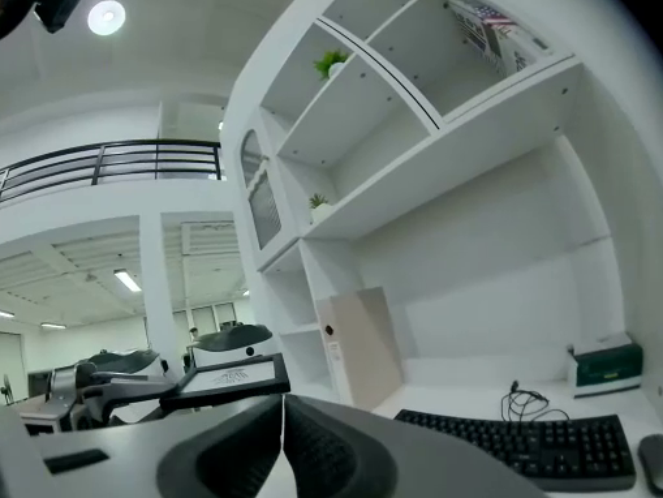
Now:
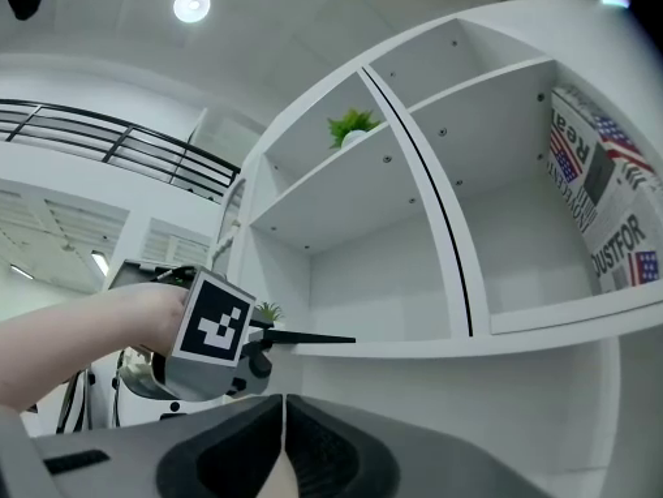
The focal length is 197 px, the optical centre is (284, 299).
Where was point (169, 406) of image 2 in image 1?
[245, 351]
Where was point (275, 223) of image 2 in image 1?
[295, 147]
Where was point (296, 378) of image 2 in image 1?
[352, 258]
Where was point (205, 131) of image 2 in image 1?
[166, 123]
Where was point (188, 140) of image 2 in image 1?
[157, 136]
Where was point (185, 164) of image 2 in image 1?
[164, 158]
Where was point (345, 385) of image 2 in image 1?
[391, 249]
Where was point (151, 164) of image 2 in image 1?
[135, 170]
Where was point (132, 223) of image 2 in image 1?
[145, 224]
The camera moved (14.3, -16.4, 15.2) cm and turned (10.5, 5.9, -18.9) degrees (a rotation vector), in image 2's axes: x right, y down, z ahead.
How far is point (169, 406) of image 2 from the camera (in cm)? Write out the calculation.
Match in image 1: (245, 351)
Lens distortion: too large to triangulate
Depth ≈ 88.3 cm
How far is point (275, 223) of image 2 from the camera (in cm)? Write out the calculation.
Match in image 1: (295, 147)
Lens distortion: too large to triangulate
Depth ≈ 49.2 cm
